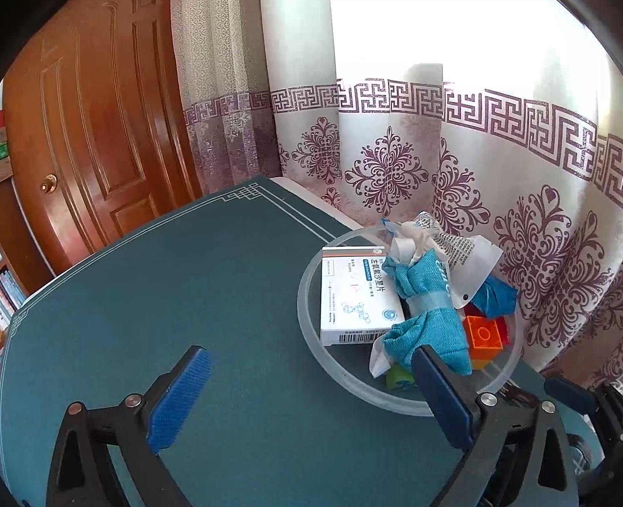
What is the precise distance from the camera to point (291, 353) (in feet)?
0.68

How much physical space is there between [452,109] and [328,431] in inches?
12.64

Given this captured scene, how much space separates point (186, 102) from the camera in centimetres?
49.1

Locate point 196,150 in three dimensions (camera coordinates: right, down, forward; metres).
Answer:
(-0.316, -0.291, 0.584)

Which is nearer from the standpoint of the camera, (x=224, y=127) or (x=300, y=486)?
(x=300, y=486)

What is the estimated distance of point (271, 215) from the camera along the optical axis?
40.0cm

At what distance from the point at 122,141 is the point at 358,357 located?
1.01m

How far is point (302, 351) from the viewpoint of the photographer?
0.682 feet

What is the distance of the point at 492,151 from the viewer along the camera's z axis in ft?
0.62

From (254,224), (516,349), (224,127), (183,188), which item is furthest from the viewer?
(183,188)

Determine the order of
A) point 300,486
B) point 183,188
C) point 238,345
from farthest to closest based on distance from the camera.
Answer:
1. point 183,188
2. point 238,345
3. point 300,486

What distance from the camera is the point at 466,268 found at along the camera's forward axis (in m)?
0.18

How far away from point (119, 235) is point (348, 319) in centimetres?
102.1

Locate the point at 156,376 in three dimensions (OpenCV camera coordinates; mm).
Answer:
(-156, 118, 186)

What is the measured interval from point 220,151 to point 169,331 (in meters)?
0.43

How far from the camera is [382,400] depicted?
136 mm

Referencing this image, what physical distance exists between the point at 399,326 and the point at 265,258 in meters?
0.21

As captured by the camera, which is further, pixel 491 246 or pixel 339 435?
pixel 491 246

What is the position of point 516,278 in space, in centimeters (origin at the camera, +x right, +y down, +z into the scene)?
(21.3, 2.0, 19.0)

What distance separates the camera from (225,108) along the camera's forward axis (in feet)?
1.47

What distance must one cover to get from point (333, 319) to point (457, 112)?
241 millimetres

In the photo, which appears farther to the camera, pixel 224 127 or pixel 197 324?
pixel 224 127

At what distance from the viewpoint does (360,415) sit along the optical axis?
0.516 feet
